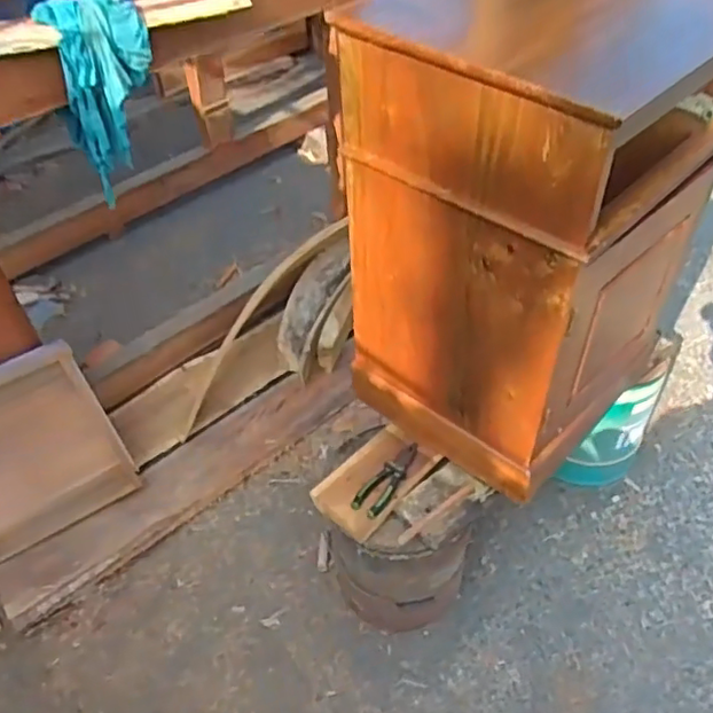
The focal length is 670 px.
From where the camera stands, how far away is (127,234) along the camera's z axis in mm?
2561

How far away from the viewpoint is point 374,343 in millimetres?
1267

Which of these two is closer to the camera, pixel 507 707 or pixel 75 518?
pixel 507 707

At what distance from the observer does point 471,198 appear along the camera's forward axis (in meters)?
0.934

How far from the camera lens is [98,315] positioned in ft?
7.355

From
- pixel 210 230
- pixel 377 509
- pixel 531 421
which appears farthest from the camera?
pixel 210 230

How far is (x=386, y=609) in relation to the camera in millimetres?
1329

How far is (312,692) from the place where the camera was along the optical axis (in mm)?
1379

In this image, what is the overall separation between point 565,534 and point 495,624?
314 millimetres

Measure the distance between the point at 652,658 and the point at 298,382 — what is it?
1.187m

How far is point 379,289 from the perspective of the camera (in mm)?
1180

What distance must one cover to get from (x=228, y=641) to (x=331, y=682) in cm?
26.2

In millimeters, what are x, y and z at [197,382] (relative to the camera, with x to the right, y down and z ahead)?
(-441, 78, 1945)

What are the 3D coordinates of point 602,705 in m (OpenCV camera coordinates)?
(0.515, 0.731, 1.303)

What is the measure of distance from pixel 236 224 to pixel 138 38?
1.182 metres

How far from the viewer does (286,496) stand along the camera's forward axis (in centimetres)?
174.8

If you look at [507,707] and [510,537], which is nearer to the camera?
[507,707]

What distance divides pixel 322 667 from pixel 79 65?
4.298ft

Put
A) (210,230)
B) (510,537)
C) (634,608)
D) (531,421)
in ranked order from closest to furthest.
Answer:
1. (531,421)
2. (634,608)
3. (510,537)
4. (210,230)

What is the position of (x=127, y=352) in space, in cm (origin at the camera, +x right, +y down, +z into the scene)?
(-68.5, -0.4, 212.5)

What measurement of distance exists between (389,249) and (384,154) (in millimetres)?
149

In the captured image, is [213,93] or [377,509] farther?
[213,93]

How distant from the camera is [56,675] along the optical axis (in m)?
1.453
